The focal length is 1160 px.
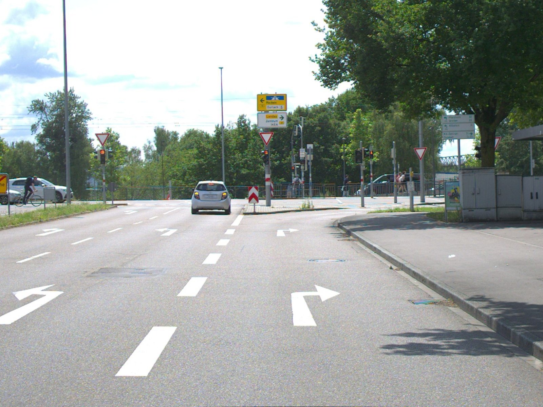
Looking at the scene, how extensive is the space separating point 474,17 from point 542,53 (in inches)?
107

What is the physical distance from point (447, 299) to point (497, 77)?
70.3 ft

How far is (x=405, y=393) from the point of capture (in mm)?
8389

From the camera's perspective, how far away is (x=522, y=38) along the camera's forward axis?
3424 centimetres

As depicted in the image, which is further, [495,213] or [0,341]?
[495,213]

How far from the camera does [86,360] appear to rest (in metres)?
9.85

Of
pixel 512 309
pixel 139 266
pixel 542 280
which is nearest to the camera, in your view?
pixel 512 309

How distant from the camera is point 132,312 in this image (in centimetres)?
1337

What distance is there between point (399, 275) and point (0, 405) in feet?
38.6

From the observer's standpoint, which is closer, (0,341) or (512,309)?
(0,341)

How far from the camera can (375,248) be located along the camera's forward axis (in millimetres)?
26009

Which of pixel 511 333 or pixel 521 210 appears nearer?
pixel 511 333

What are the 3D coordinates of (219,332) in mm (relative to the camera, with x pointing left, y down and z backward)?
(525, 1293, -11776)

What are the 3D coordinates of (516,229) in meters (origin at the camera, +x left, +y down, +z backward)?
(-6.25, 0.65, -29.57)

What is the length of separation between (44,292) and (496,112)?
2611 centimetres

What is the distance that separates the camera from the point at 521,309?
13.0 metres

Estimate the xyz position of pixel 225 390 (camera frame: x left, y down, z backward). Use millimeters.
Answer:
(335, 1366, -8576)

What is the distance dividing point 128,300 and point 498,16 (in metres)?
21.7

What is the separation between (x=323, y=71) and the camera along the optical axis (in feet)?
136

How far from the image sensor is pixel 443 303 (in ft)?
48.0

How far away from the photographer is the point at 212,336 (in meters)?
11.4

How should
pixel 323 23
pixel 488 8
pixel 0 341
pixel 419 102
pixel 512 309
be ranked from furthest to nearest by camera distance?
pixel 419 102 > pixel 323 23 > pixel 488 8 > pixel 512 309 > pixel 0 341

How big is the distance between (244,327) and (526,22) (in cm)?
2305
